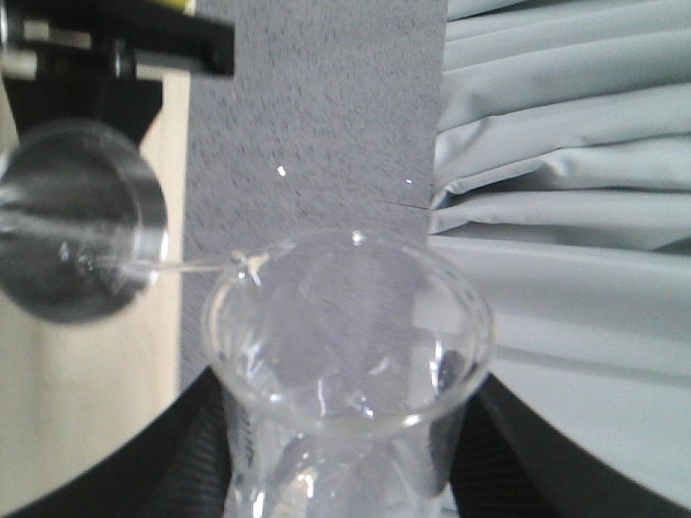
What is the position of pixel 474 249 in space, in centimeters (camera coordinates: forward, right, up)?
(54.5, 13.1, 1.0)

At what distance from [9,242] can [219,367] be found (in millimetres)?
65

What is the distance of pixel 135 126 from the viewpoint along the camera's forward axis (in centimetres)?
15.4

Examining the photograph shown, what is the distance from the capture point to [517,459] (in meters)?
0.08

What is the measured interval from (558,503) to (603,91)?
0.50 metres

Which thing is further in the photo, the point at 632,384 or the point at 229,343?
the point at 632,384

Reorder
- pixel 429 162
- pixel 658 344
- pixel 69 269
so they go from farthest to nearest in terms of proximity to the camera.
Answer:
pixel 429 162 → pixel 658 344 → pixel 69 269

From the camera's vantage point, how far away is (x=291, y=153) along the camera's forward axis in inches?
16.06

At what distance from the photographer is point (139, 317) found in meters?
0.30

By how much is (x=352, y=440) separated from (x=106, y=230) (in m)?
0.08

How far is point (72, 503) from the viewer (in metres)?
0.07

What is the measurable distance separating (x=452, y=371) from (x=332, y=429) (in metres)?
0.03

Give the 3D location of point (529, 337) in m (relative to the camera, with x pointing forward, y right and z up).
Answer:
(0.545, 0.185, -0.080)

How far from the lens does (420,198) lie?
565mm

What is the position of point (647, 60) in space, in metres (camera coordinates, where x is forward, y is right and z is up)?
(0.447, 0.252, 0.165)

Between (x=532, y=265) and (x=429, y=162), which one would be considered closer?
(x=532, y=265)

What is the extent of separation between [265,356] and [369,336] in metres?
0.03

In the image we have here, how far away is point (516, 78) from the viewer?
1.707 feet

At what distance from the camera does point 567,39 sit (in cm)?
49.2

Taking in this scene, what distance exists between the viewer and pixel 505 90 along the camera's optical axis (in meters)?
0.53

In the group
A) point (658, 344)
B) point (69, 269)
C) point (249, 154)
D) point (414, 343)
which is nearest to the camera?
point (69, 269)

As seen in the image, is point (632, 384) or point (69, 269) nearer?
point (69, 269)

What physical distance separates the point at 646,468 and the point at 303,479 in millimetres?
468
